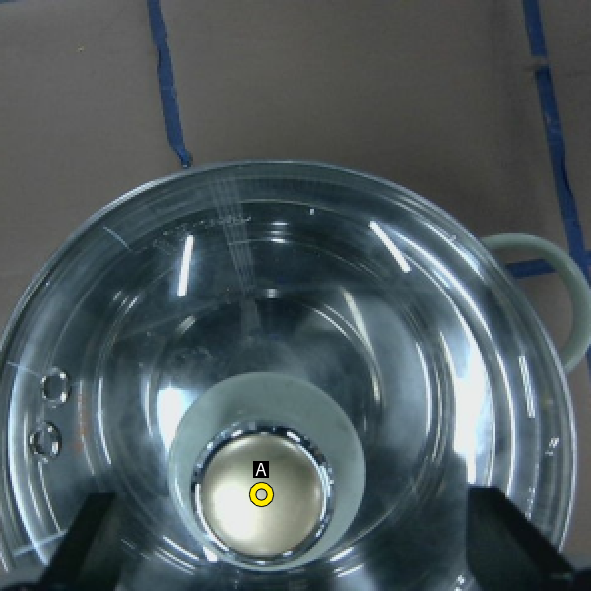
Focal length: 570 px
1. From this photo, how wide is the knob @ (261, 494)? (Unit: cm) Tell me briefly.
The width across the knob @ (261, 494) works out to 3.9cm.
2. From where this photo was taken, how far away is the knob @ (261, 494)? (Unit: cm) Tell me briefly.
The distance between the lens and the knob @ (261, 494) is 17.2cm.
